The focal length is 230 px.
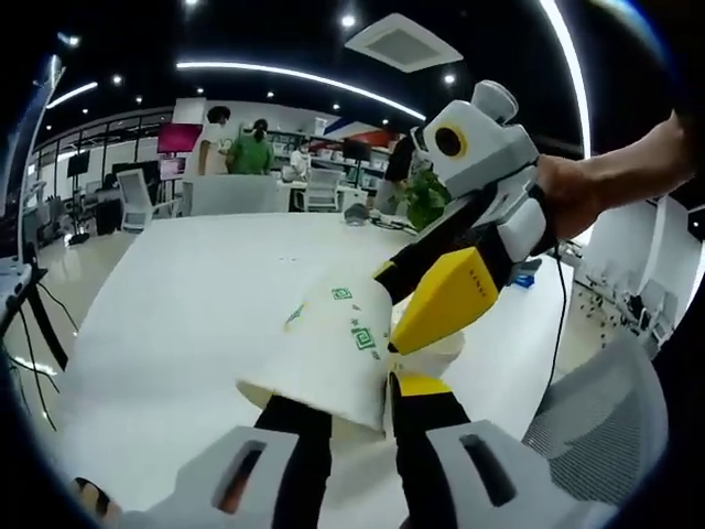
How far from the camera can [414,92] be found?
3459mm

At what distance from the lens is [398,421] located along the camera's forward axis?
6.7 centimetres

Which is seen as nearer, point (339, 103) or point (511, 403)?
point (511, 403)

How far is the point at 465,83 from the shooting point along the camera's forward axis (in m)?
2.621

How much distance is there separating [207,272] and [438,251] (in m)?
0.482

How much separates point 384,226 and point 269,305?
0.826 m

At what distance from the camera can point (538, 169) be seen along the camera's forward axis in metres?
0.114

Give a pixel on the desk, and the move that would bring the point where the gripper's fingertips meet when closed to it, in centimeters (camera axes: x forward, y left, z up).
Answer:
(165, 320), offset (15.2, 31.2, -4.1)

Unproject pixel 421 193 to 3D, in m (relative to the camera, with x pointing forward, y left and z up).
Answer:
(0.803, -0.232, 0.259)

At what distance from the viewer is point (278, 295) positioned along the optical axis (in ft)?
1.376

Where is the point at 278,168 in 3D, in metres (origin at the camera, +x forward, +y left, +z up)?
(4.651, 1.767, 2.134)

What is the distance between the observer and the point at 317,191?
301.0 centimetres

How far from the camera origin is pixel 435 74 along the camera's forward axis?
272.2cm

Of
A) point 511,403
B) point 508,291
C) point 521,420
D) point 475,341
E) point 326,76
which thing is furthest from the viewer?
point 326,76

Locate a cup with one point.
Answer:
[329, 347]

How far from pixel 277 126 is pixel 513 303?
541.9 cm

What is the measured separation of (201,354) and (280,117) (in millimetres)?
5510

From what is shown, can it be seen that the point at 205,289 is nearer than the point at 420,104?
Yes

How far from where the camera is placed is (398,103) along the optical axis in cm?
385.6
